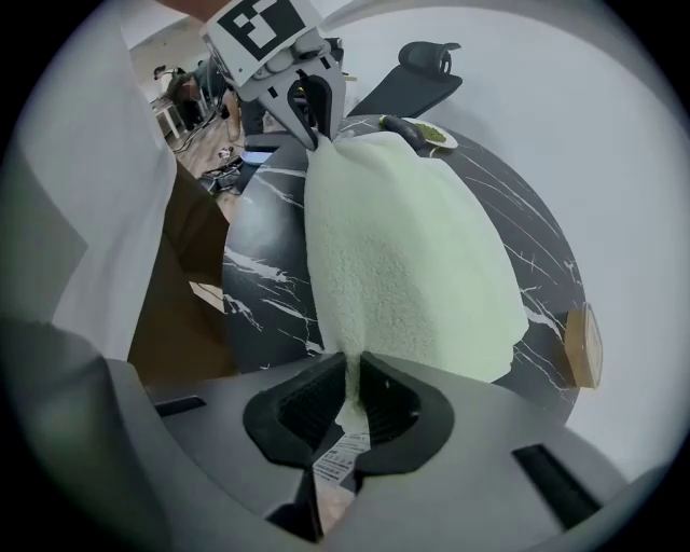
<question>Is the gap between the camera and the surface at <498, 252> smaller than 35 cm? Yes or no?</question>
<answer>Yes.</answer>
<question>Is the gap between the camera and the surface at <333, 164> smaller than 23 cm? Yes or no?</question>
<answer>Yes.</answer>
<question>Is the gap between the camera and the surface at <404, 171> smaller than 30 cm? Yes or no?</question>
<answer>Yes.</answer>
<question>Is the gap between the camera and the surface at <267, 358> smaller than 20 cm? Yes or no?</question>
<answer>Yes.</answer>
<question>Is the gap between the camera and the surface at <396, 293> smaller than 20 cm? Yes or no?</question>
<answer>Yes.</answer>
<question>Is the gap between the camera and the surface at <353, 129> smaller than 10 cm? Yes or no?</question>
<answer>No.</answer>
